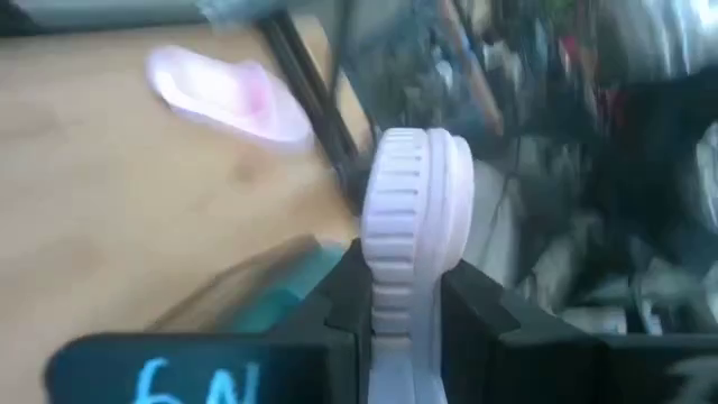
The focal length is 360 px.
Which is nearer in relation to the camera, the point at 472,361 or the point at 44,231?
the point at 472,361

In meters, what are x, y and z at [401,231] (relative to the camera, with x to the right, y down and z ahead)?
(0.010, 0.008, 0.087)

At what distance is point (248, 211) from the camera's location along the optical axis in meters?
0.527

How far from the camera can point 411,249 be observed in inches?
3.38

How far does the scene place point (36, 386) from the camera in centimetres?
31.2

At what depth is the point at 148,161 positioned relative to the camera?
17.16 inches

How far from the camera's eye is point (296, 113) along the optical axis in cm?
60.4

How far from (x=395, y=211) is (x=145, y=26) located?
53.9cm

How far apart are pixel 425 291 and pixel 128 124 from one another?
0.462 metres

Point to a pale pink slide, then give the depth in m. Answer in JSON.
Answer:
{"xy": [414, 225], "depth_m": 0.087}

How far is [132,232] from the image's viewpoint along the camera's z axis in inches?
15.82

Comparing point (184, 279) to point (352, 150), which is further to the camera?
point (352, 150)

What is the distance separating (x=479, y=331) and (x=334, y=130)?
626 millimetres

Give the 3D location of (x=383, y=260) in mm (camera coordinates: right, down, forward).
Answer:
(6, 15, 88)

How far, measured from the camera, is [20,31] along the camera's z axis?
1.199 feet

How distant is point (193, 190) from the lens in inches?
18.52

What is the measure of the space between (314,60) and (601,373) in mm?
751

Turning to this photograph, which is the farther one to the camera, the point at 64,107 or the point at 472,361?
the point at 64,107
